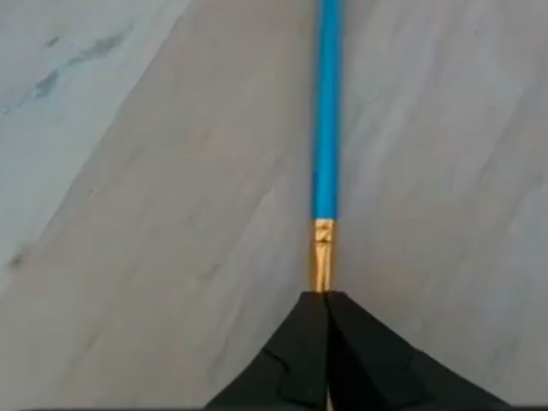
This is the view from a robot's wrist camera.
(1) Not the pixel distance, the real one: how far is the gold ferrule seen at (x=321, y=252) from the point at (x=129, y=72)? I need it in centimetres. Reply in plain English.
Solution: The real-world distance between the gold ferrule seen at (x=321, y=252) and the point at (x=129, y=72) is approximately 6.3 cm.
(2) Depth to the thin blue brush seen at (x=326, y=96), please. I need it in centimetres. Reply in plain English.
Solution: The depth of the thin blue brush seen at (x=326, y=96) is 10.6 cm.
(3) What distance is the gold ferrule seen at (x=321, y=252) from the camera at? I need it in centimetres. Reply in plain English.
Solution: The camera sees the gold ferrule seen at (x=321, y=252) at a depth of 10.3 cm.
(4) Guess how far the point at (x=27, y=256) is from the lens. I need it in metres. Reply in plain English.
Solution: The z-distance from the camera to the point at (x=27, y=256) is 0.108 m.
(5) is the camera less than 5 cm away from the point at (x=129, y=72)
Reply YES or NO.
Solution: NO
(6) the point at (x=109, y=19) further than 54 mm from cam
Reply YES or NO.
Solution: YES
